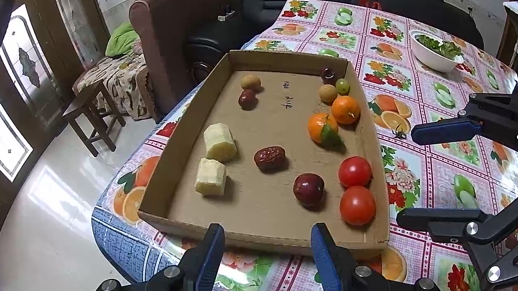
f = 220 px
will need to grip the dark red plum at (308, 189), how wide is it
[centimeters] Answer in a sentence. Width-wise, the dark red plum at (308, 189) comes in at 2.8 centimeters.
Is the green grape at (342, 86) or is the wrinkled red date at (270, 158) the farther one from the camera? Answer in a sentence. Of the pair the green grape at (342, 86) and the wrinkled red date at (270, 158), the one farther out is the green grape.
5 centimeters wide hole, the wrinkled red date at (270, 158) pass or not yes
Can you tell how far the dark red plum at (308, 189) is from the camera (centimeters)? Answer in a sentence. The dark red plum at (308, 189) lies at roughly 18.7 centimeters from the camera.
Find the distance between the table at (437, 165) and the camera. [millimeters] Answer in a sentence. The depth of the table at (437, 165) is 223 millimeters.
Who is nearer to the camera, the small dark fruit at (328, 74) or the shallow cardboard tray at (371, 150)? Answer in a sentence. Looking at the small dark fruit at (328, 74) and the shallow cardboard tray at (371, 150), what sits nearer the lens is the shallow cardboard tray.
